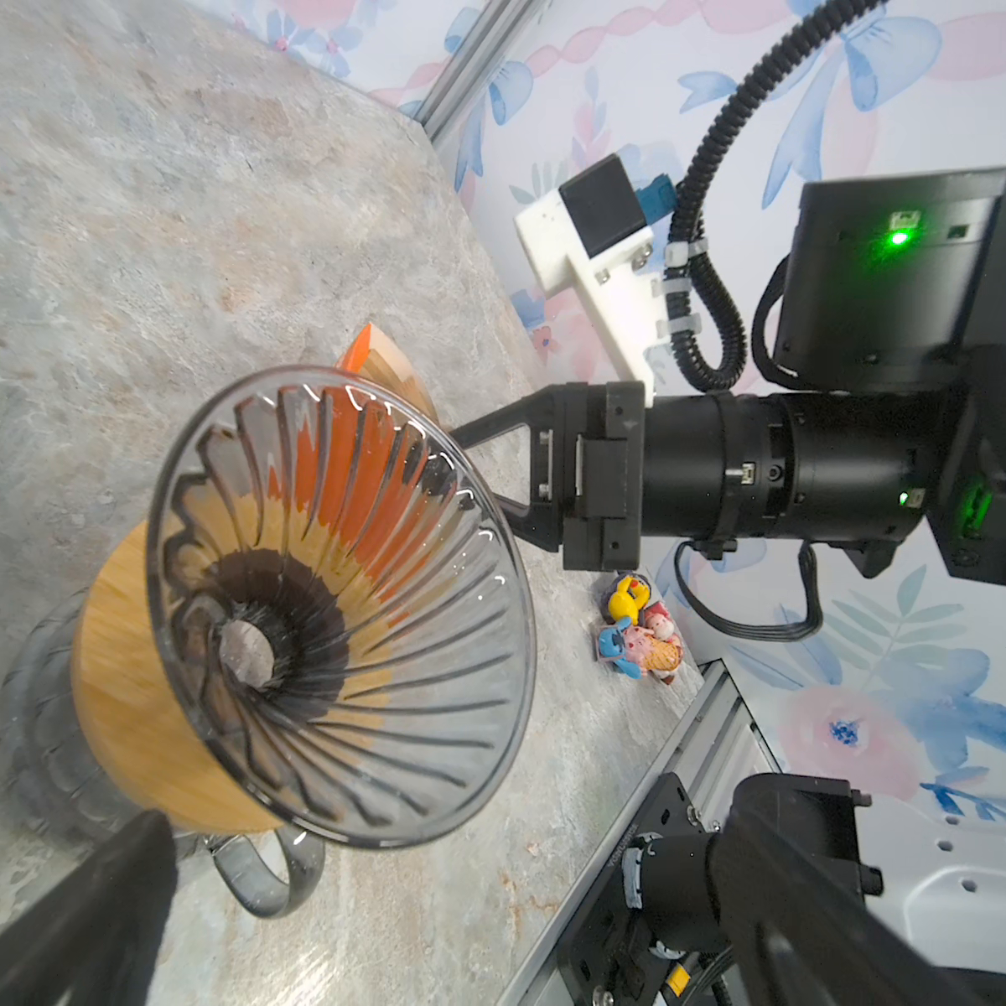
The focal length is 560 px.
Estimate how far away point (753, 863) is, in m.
0.082
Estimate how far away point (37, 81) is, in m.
0.346
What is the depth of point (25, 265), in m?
0.293
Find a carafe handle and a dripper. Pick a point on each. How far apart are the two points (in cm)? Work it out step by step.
Carafe handle: pixel (261, 878), depth ≈ 21.8 cm
Dripper: pixel (340, 600), depth ≈ 20.0 cm
Difference across the image ≈ 10.9 cm
Depth difference = 21.8 - 20.0 = 1.8 cm
Straight-line distance = sqrt(difference across the image^2 + depth difference^2) = sqrt(10.9^2 + 1.8^2) = 11.0 cm
